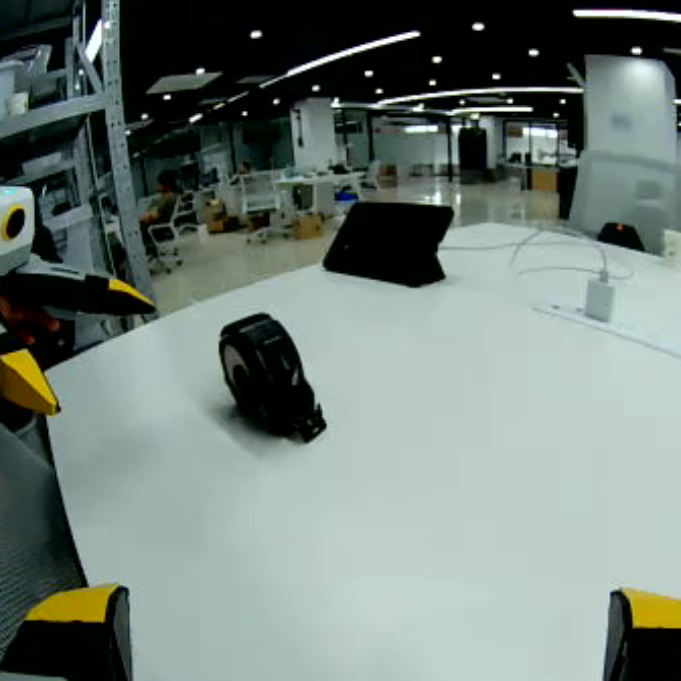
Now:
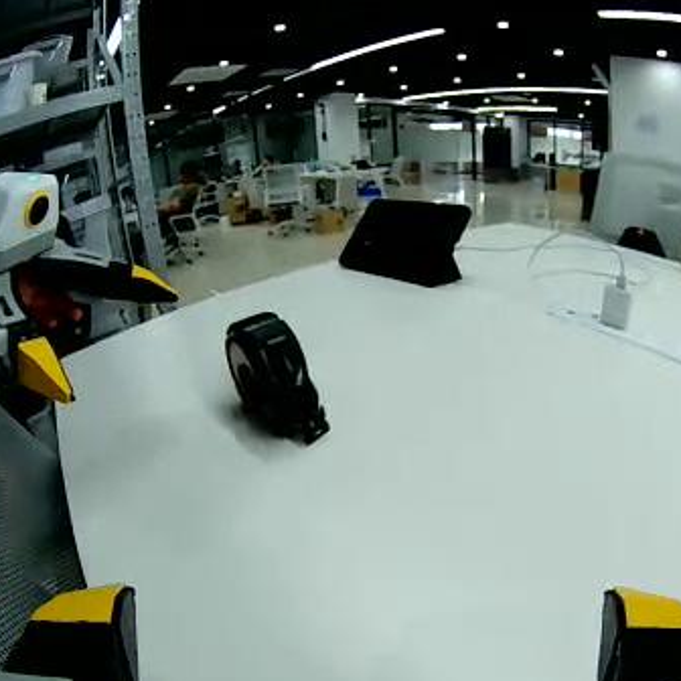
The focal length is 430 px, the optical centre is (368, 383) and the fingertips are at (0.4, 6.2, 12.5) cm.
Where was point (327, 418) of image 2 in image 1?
[324, 416]
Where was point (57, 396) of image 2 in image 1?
[42, 408]
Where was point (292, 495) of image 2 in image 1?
[289, 494]
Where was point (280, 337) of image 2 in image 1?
[276, 337]
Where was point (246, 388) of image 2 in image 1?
[240, 389]
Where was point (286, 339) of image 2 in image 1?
[282, 339]
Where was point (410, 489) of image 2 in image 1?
[409, 482]
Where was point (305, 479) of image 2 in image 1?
[301, 478]
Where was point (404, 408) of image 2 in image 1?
[398, 404]
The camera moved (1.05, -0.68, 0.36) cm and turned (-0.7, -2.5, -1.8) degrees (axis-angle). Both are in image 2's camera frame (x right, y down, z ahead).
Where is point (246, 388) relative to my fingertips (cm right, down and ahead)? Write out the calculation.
In image 1: (240, 389)
Lens distortion: small
Without the rotation = (240, 389) rotated by (0.7, 2.5, 1.8) degrees = (260, 380)
Parallax in x = 260 − 246 = 14 px
Pixels from centre = 260 − 368 = -108 px
Depth = (focal length × move right − pixels from centre × move ahead) / parallax = (430 × 1.05 − (-108) × 0.36) / 14 = (451.5 − (-38.88)) / 14 = 490.38 / 14 = 35.0 cm
Right of the camera ≈ -10.3 cm
Down from the camera ≈ 0.4 cm
From the fingertips = (right, down, depth) − fingertips = (-10.3, 0.4, 35.0) − (0.4, 6.2, 12.5) = (-10.7, -5.8, 22.5) cm
If I closed now, would that point be between the fingertips? no
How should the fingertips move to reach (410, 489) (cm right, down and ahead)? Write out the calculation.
In image 1: (409, 482)
Lens distortion: small
Without the rotation = (409, 482) rotated by (0.7, 2.5, 1.8) degrees = (425, 478)
Parallax in x = 425 − 410 = 15 px
Pixels from centre = 425 − 368 = 57 px
Depth = (focal length × move right − pixels from centre × move ahead) / parallax = (430 × 1.05 − 57 × 0.36) / 15 = (451.5 − 20.52) / 15 = 430.98 / 15 = 28.7 cm
Right of the camera ≈ 2.9 cm
Down from the camera ≈ 7.3 cm
From the fingertips = (right, down, depth) − fingertips = (2.9, 7.3, 28.7) − (0.4, 6.2, 12.5) = (2.5, 1.1, 16.2) cm
If I closed now, would that point be between the fingertips? no
